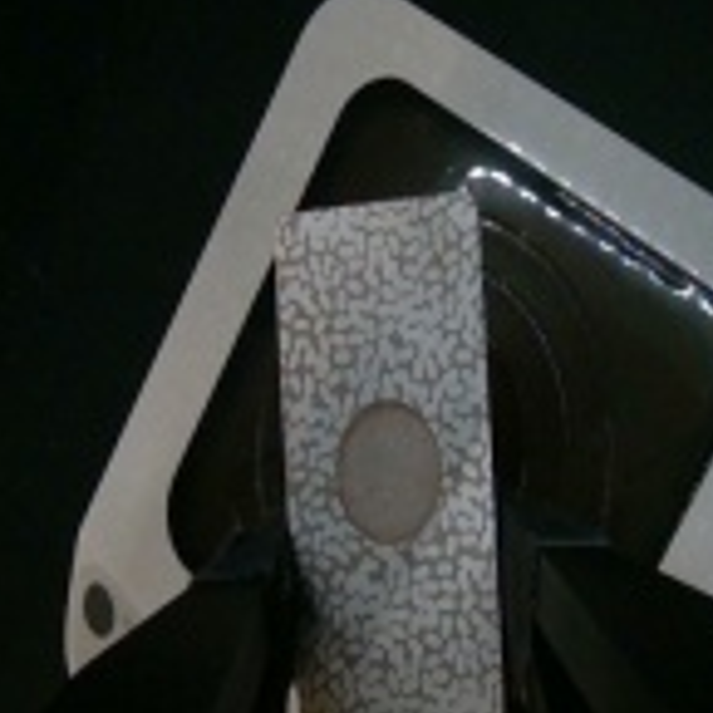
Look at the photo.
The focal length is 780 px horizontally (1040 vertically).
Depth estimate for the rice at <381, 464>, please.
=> About 129 millimeters from the camera.
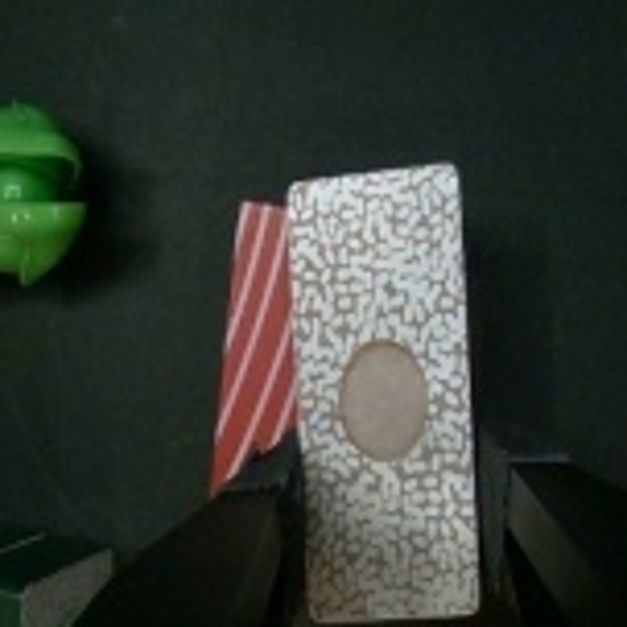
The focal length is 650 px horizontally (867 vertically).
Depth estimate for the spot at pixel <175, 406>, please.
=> About 191 millimeters from the camera.
